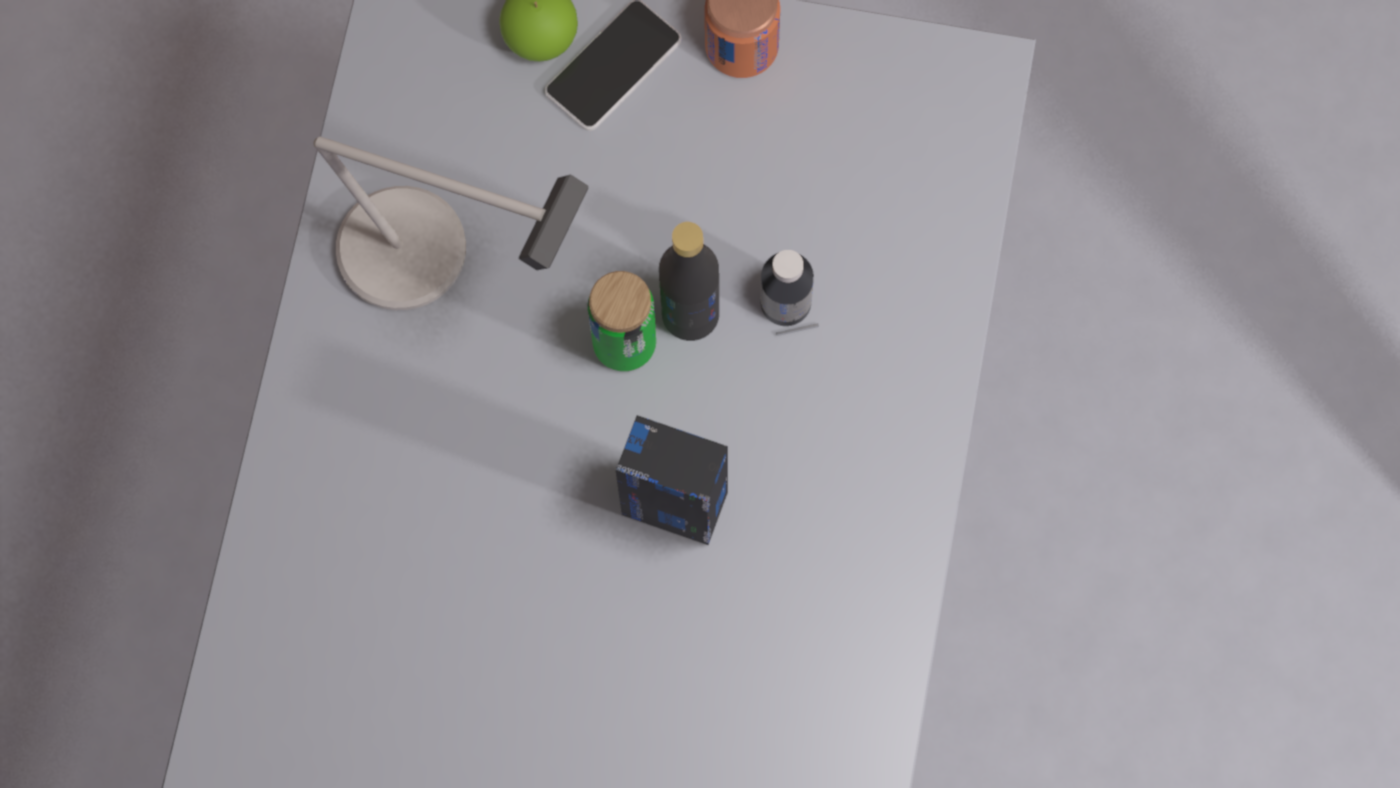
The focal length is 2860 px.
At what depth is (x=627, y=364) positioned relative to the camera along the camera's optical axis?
2.914 meters

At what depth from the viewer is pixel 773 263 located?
2851 millimetres

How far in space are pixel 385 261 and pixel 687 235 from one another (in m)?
0.384

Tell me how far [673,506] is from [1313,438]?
127.5cm

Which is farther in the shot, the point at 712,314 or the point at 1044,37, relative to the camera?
the point at 1044,37

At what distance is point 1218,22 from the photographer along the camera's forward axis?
392.8cm

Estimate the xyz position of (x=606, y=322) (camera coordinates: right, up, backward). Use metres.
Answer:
(-0.092, 0.070, -2.812)

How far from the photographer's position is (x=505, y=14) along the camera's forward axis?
2.993m

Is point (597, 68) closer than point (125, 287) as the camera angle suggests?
Yes

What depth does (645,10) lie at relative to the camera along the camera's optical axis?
120.15 inches

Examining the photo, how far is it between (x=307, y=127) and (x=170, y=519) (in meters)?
0.572

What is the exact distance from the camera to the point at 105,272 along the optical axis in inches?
151.05

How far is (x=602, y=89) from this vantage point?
9.927ft

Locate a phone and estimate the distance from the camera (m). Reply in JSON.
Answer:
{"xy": [613, 64], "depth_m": 3.034}

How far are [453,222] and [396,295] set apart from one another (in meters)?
0.098

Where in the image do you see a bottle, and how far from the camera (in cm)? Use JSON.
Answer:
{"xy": [689, 285], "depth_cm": 280.4}

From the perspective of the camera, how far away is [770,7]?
2936 mm

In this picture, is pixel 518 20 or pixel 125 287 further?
pixel 125 287

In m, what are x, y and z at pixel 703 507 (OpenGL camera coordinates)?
(0.003, -0.109, -2.748)
